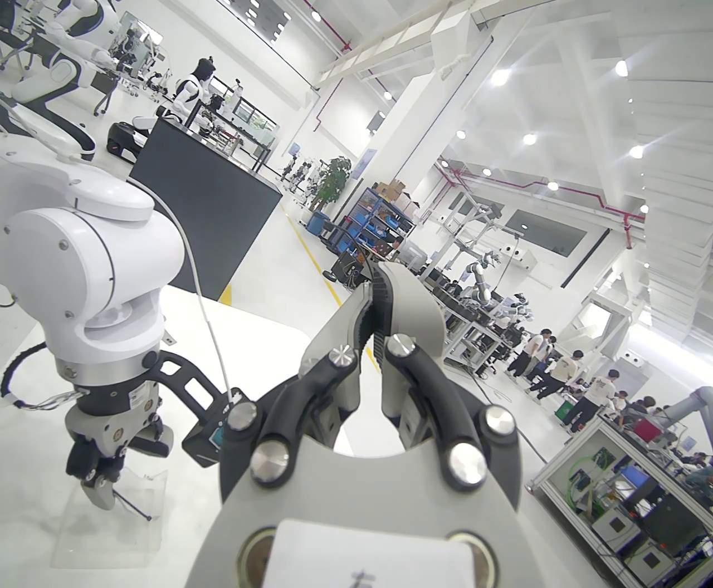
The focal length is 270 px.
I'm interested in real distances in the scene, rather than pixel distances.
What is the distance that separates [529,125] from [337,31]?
5330 millimetres

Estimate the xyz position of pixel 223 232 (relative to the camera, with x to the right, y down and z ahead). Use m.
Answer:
(-0.964, -0.340, 1.753)

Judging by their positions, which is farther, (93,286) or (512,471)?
(93,286)

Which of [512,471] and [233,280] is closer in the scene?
[512,471]

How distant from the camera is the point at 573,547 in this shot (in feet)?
6.52

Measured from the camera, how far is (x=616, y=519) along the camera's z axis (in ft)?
6.18

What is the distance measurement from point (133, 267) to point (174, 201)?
1.68m

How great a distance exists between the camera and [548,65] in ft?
12.07

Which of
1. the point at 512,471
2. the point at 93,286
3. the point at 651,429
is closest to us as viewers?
the point at 512,471

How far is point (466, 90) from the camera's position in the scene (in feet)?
14.15

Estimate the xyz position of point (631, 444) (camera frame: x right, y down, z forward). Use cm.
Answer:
(212.8, 130.6, 201.9)

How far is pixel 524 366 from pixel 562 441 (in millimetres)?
1435

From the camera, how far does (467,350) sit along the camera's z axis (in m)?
5.14

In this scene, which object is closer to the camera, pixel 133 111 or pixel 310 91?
pixel 133 111

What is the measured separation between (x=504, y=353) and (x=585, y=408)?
5.152ft

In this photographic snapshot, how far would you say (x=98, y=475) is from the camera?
0.21m

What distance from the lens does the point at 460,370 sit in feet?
15.49

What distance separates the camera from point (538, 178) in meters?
6.15

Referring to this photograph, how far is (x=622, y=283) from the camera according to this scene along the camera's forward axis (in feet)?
19.36

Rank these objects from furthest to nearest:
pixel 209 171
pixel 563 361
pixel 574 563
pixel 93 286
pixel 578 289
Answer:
1. pixel 578 289
2. pixel 563 361
3. pixel 574 563
4. pixel 209 171
5. pixel 93 286

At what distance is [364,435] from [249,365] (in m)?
1.53

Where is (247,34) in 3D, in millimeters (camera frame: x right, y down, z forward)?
(-2862, -5916, 5881)

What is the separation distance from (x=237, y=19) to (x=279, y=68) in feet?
4.35
